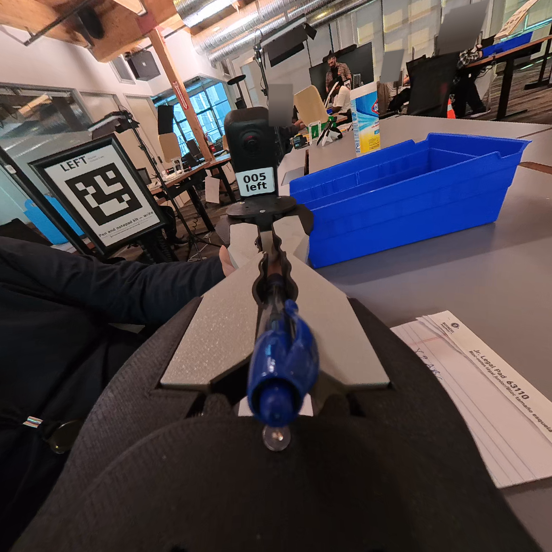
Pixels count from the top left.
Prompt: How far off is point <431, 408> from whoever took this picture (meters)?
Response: Depth: 0.058 meters.

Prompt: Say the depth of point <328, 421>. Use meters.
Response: Close to 0.052 meters.

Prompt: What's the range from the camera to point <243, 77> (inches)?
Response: Close to 179.4 inches.

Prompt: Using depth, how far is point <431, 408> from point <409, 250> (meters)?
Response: Close to 0.332 meters.

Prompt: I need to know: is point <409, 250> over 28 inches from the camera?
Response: no

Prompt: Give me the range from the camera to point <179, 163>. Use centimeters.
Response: I'd estimate 242.8 centimeters.

